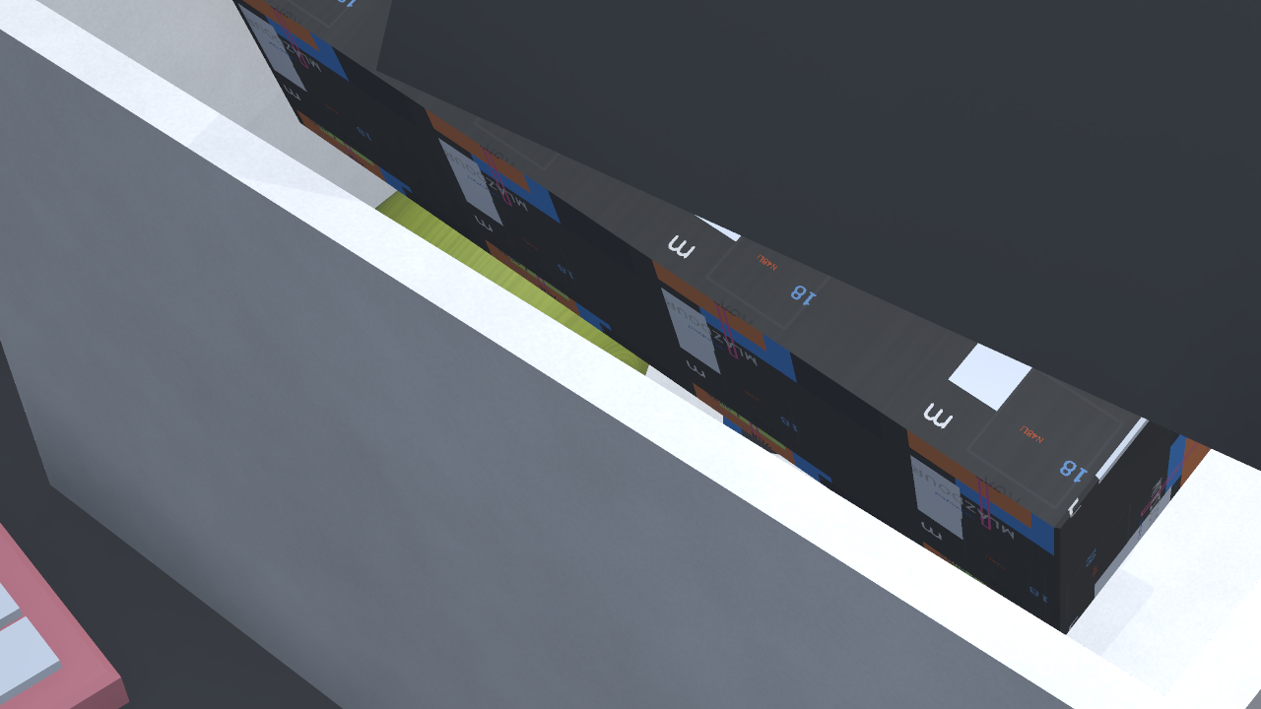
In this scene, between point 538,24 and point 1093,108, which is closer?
point 1093,108

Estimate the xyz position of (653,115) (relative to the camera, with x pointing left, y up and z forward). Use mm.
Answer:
(-4, 42, 396)

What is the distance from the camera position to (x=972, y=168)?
1.240ft

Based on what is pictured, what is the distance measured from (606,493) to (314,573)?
0.130 m

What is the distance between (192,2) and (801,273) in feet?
0.568

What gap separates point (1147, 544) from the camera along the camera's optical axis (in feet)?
1.787

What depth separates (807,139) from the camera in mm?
387

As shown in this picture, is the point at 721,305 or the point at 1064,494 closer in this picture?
the point at 1064,494

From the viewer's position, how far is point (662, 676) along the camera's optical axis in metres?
0.400

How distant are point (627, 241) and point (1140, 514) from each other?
11.2 centimetres

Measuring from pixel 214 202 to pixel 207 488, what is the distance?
0.107 metres

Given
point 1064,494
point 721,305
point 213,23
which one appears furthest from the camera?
point 213,23

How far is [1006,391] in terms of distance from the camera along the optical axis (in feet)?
1.319

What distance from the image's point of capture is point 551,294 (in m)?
0.496

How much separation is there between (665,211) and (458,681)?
0.110 meters

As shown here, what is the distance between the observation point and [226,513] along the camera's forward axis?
49.8 cm

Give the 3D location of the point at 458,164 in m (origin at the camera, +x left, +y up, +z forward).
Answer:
(0.036, 0.039, 0.466)

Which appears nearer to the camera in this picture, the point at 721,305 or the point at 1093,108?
the point at 1093,108

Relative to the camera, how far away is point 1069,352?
1.273 ft

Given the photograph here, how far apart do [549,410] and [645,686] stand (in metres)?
0.065

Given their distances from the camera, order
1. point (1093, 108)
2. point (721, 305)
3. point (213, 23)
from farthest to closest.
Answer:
1. point (213, 23)
2. point (721, 305)
3. point (1093, 108)

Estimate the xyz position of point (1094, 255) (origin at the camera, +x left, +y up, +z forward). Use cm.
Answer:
(-7.8, 1.7, 37.8)

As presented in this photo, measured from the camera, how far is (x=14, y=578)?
0.533m
